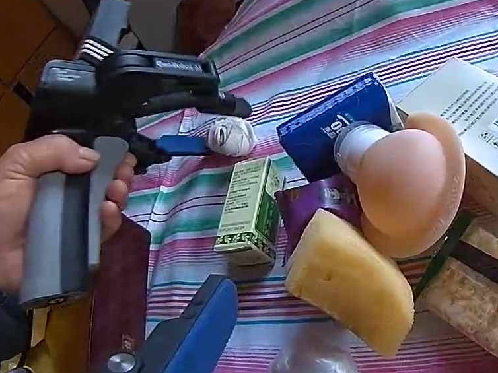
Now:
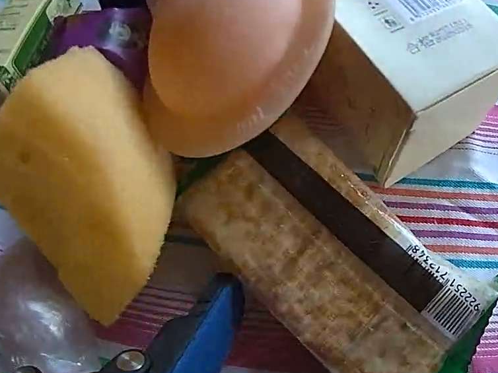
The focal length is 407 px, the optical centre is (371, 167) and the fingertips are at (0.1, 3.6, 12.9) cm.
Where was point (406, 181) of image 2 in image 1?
out of view
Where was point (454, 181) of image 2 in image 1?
out of view
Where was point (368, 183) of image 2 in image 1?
out of view
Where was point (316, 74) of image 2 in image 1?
[465, 189]
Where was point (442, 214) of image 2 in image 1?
out of view
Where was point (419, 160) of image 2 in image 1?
out of view
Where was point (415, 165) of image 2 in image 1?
out of view
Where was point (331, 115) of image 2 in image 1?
[483, 207]
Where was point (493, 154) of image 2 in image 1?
out of view
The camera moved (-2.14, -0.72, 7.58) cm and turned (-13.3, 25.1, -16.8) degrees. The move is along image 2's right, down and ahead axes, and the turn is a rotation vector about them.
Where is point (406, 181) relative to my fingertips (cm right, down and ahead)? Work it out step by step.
Same point in image 1: out of view, so can't triangulate
Estimated depth: about 14.9 cm
Right of the camera = (x - centre x) * depth / focal length = (406 - 371) * 14.9 / 407 = 1.3 cm
Down from the camera = (y - centre y) * depth / focal length = (181 - 167) * 14.9 / 407 = 0.5 cm
Offset = (right, down, depth) - fingertips = (1.3, 0.5, 14.9) - (0.1, 3.6, 12.9) = (1.2, -3.1, 2.0) cm
Between the fingers? no
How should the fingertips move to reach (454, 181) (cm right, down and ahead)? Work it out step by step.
Same point in image 1: out of view, so can't triangulate
Estimated depth: about 15.1 cm
Right of the camera = (x - centre x) * depth / focal length = (454 - 371) * 15.1 / 407 = 3.1 cm
Down from the camera = (y - centre y) * depth / focal length = (181 - 167) * 15.1 / 407 = 0.5 cm
Offset = (right, down, depth) - fingertips = (3.1, 0.5, 15.1) - (0.1, 3.6, 12.9) = (3.0, -3.1, 2.2) cm
Between the fingers? no
